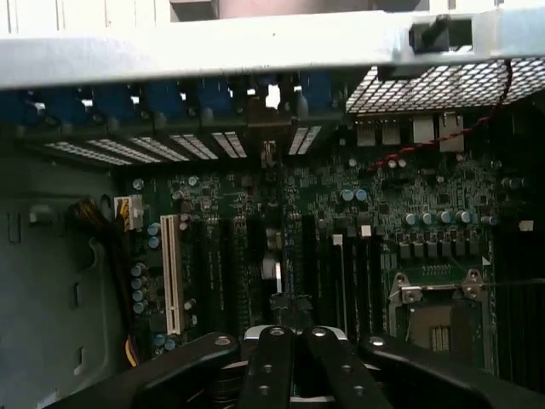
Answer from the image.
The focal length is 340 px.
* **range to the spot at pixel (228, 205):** 25 cm
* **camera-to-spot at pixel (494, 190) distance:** 25 cm
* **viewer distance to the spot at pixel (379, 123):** 24 cm
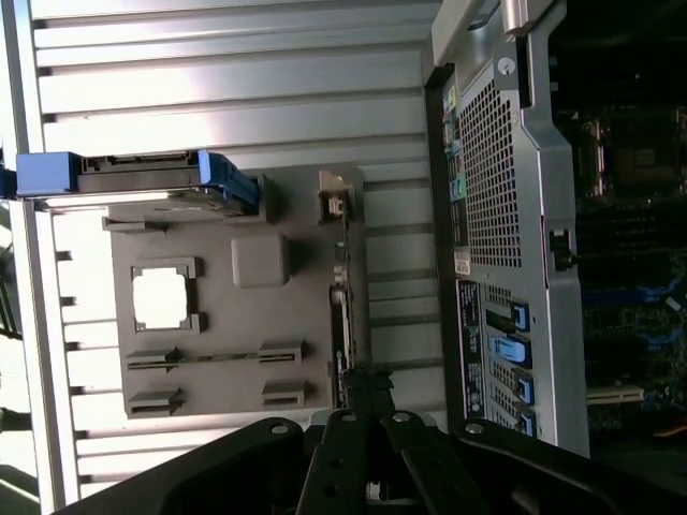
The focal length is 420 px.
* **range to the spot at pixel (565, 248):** 20 cm
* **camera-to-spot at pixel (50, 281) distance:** 37 cm
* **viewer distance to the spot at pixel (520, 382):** 24 cm
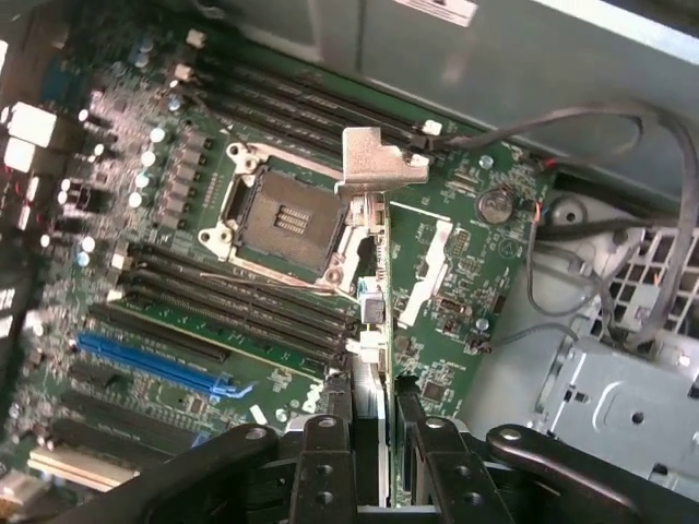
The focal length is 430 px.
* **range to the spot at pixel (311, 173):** 26 cm
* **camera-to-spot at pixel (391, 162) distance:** 13 cm
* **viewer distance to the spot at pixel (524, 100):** 20 cm
